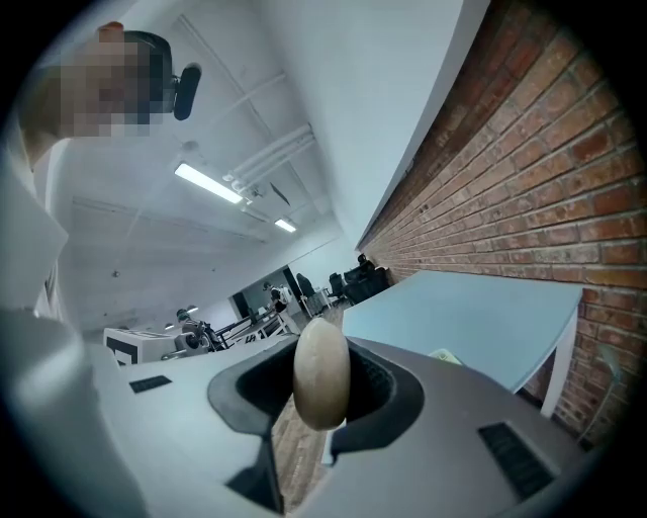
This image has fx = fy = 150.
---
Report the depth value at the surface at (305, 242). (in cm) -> Somewhere near 519 centimetres.
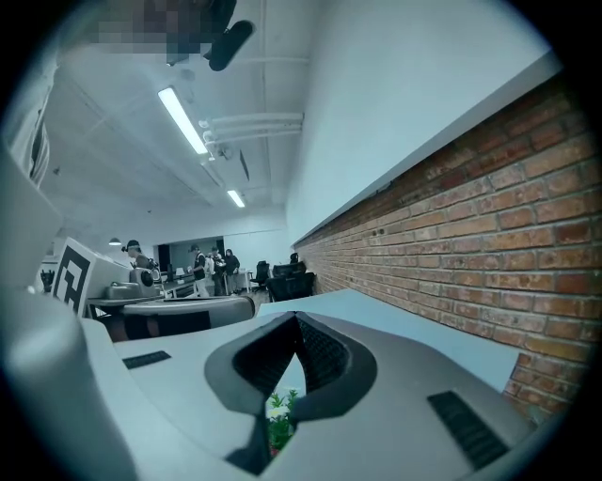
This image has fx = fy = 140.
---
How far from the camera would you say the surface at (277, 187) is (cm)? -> It's about 388 centimetres away.
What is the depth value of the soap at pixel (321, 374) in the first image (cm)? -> The camera is 7 centimetres from the soap at pixel (321, 374) in the first image.
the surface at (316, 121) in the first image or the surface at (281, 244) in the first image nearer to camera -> the surface at (316, 121) in the first image
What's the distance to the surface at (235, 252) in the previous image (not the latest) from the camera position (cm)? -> Maybe 526 centimetres.
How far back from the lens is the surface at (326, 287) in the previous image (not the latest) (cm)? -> Around 511 centimetres.
